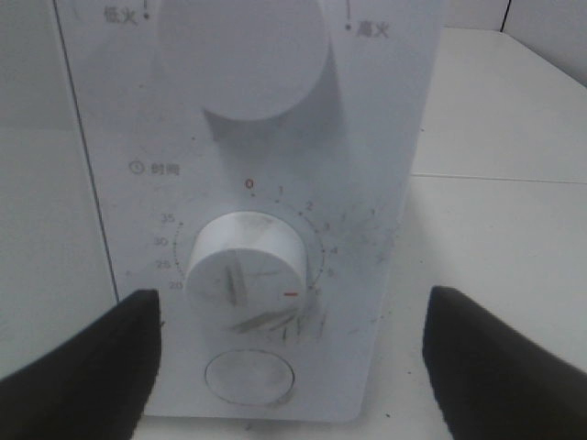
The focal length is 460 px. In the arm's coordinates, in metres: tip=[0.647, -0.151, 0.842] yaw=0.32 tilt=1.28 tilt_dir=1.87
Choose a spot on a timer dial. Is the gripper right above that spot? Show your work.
Timer dial: pixel (249, 265)
Where the gripper would land: below the picture
Gap right in the picture ≈ -0.013 m
Gap up in the picture ≈ 0.017 m
Picture right, in the arm's axes = (cos(yaw), sin(yaw)) = (cos(0.32), sin(0.32)) = (0.949, 0.315)
Picture up, in the arm's axes = (-sin(yaw), cos(yaw)) = (-0.315, 0.949)
Move = gap right × picture right + gap up × picture up = -0.013 × (0.949, 0.315) + 0.017 × (-0.315, 0.949) = (-0.018, 0.012) m
Target = tip + move = (0.647, -0.151) + (-0.018, 0.012) = (0.629, -0.139) m
Length of the move = √((-0.018)² + 0.012²) = 0.022 m
Lined up (within 0.02 m)? 0.022 ≥ 0.02, so no
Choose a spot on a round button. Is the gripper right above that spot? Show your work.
Round button: pixel (250, 379)
Where the gripper would land: below the picture
Gap right in the picture ≈ -0.011 m
Gap up in the picture ≈ 0.028 m
Picture right, in the arm's axes = (cos(yaw), sin(yaw)) = (cos(0.32), sin(0.32)) = (0.949, 0.315)
Picture up, in the arm's axes = (-sin(yaw), cos(yaw)) = (-0.315, 0.949)
Move = gap right × picture right + gap up × picture up = -0.011 × (0.949, 0.315) + 0.028 × (-0.315, 0.949) = (-0.019, 0.023) m
Target = tip + move = (0.647, -0.151) + (-0.019, 0.023) = (0.628, -0.128) m
Length of the move = √((-0.019)² + 0.023²) = 0.030 m
Lined up (within 0.02 m)? 0.030 ≥ 0.02, so no
